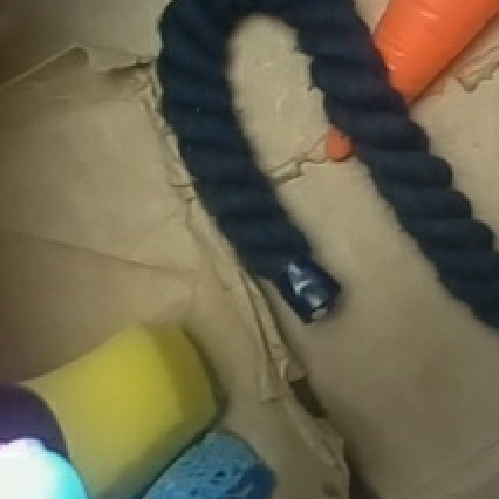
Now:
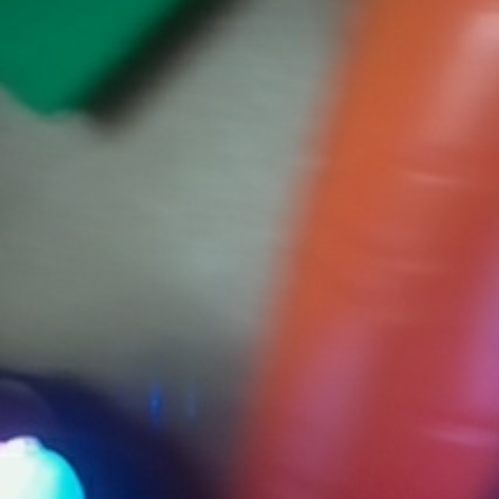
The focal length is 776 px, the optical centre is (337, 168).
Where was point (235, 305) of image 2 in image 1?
out of view
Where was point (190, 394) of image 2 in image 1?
out of view
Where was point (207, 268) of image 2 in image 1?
out of view
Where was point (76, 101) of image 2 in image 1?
out of view
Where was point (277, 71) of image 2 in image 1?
out of view
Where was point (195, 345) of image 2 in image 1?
out of view
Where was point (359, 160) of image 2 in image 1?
out of view
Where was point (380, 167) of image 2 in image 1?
out of view
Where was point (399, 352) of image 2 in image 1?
out of view
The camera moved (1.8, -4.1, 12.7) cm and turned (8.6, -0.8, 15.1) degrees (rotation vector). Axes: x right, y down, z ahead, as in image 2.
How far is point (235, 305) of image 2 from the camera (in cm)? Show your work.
In image 1: out of view, so can't triangulate
Depth ≈ 8.6 cm
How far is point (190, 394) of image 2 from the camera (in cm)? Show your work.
In image 1: out of view, so can't triangulate
Depth ≈ 8.5 cm
